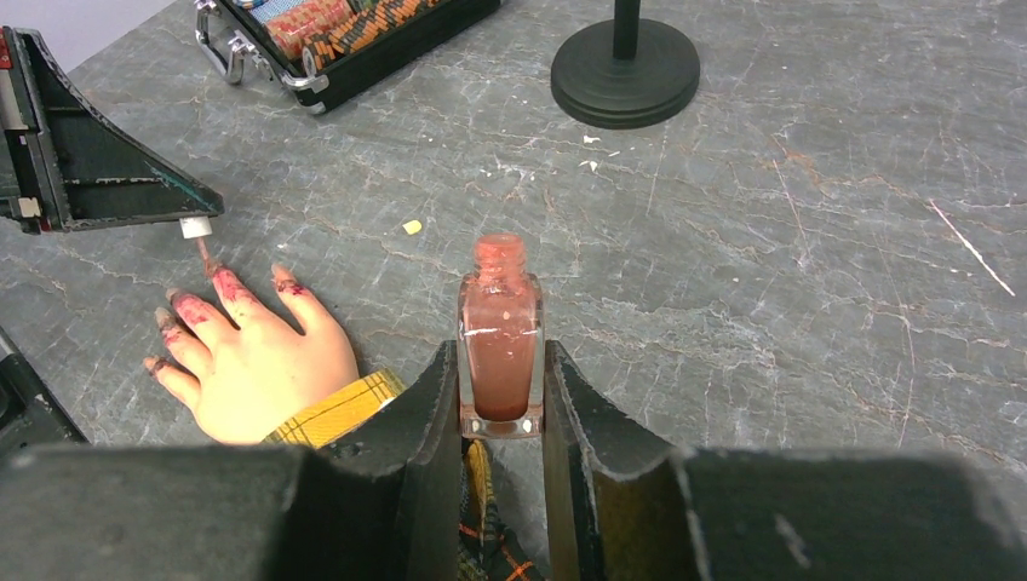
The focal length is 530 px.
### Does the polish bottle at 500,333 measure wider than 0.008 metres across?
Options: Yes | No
Yes

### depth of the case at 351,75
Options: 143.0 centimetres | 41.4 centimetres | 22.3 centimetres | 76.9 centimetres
41.4 centimetres

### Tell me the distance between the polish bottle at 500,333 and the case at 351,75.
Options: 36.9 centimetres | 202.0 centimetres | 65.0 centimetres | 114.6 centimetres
36.9 centimetres

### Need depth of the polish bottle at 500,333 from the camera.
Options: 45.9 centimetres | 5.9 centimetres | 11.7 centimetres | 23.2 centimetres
11.7 centimetres

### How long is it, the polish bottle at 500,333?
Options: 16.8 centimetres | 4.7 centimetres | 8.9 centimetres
4.7 centimetres

